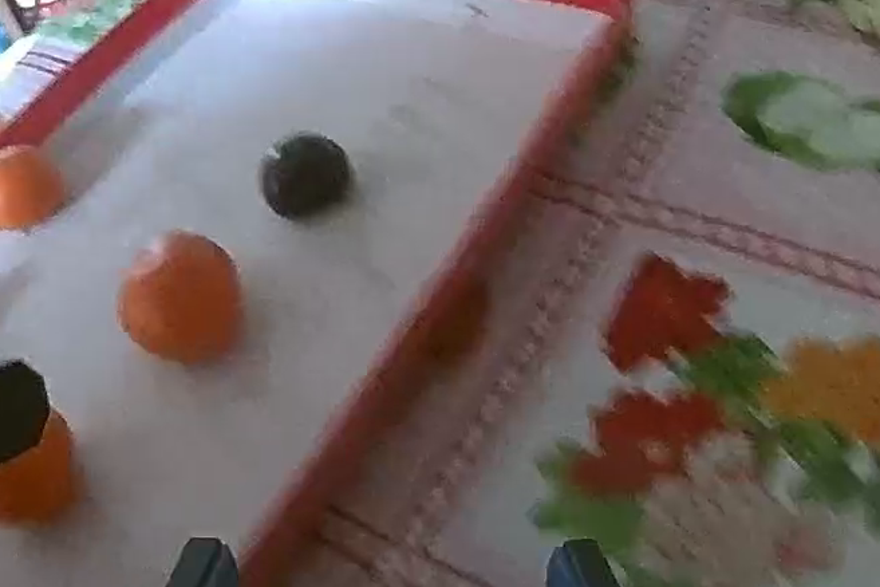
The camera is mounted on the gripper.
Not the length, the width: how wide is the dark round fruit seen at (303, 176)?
The physical width of the dark round fruit seen at (303, 176) comes out to 1.1 inches.

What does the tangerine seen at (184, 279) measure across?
To fit around the tangerine seen at (184, 279), the fingers should spread 1.3 inches.

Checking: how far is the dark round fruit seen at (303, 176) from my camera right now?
The camera is separated from the dark round fruit seen at (303, 176) by 9.7 inches.

